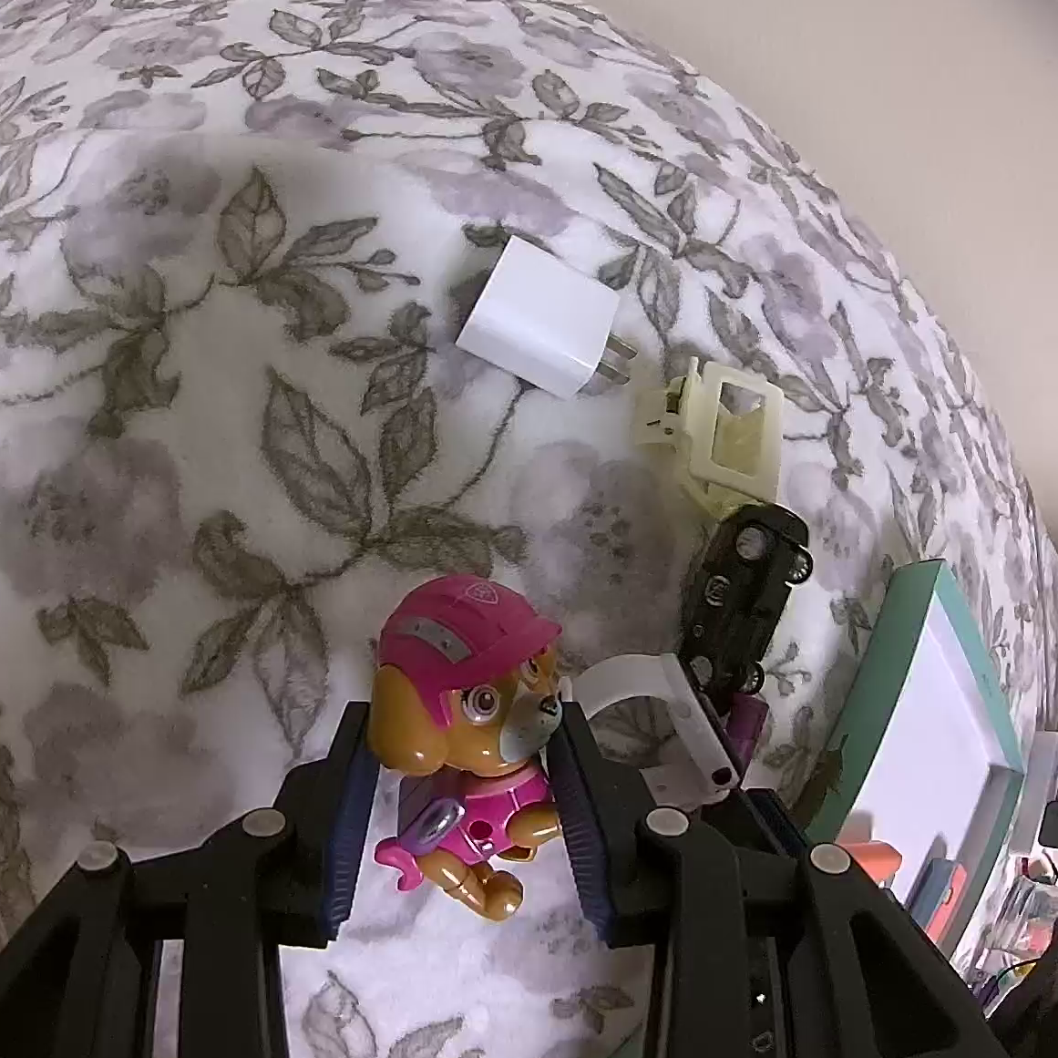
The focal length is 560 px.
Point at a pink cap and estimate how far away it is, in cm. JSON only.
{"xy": [462, 630], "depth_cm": 10.0}
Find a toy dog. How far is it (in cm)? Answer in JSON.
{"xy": [462, 712], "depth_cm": 9.8}
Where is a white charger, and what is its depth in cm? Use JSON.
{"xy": [539, 321], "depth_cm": 15.4}
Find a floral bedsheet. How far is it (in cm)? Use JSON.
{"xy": [113, 416], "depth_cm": 14.1}
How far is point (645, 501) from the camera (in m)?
0.18
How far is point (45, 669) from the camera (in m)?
0.13
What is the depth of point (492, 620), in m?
0.10
